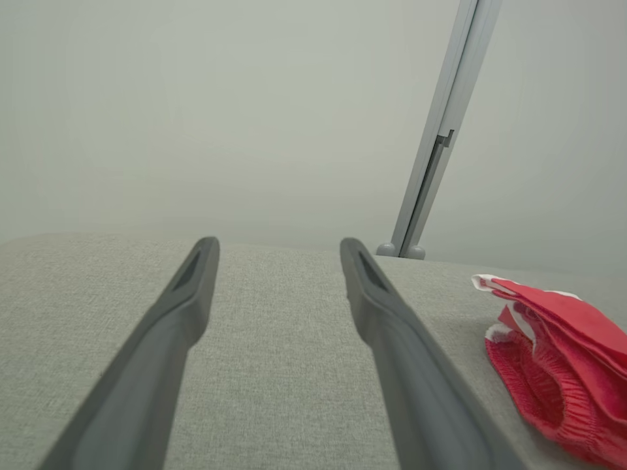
### Estimate the distance from the camera to the garment near (590,372). Give it in centimetres. Digits only.
20.2

### What is the Euclidean distance between the garment near (590,372) and pixel (63,170), in centimetres? Digits only.
86.4

### Is pixel (258,445) in front of pixel (40,24), as seen from the camera? Yes or no?
yes

### Which of these is closer to the viewer: pixel (63,170) or pixel (241,276)?
pixel (241,276)

### Need depth of pixel (17,348) from the camera. Give it in centimetres. Digits only.
22.5

### Pixel (241,276) is how far from pixel (40,24), in centimetres? Digits only.
62.4

